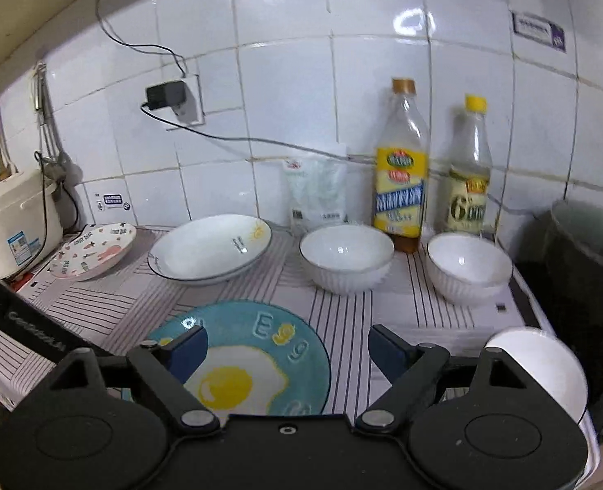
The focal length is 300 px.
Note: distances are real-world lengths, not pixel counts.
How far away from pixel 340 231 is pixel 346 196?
0.380 feet

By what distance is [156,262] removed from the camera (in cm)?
43.2

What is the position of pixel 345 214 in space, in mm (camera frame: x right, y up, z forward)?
(72, 50, 488)

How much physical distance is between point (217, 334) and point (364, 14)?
489 mm

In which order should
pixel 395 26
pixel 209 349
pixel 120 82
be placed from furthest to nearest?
pixel 120 82
pixel 395 26
pixel 209 349

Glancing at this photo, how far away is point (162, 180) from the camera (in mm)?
562

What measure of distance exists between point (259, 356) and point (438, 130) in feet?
1.390

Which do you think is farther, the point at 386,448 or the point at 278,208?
the point at 278,208

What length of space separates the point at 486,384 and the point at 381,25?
1.576 ft

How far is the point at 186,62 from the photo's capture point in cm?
43.1

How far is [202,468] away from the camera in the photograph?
0.040 m

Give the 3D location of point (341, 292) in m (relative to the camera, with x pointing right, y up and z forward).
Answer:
(0.047, -0.056, 0.352)

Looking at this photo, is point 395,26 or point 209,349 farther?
point 395,26

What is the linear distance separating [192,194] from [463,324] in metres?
0.517

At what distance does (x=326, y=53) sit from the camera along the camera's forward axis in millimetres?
399

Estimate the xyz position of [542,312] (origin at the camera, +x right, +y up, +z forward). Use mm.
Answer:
(337, -87, 313)

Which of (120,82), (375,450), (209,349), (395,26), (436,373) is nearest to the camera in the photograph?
(375,450)

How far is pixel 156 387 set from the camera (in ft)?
0.208

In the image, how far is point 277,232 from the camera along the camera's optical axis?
54.3 cm

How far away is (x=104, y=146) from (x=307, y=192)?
1.527 feet

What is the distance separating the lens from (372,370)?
0.274 m

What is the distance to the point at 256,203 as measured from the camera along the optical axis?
0.555 metres

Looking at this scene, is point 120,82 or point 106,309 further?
point 120,82
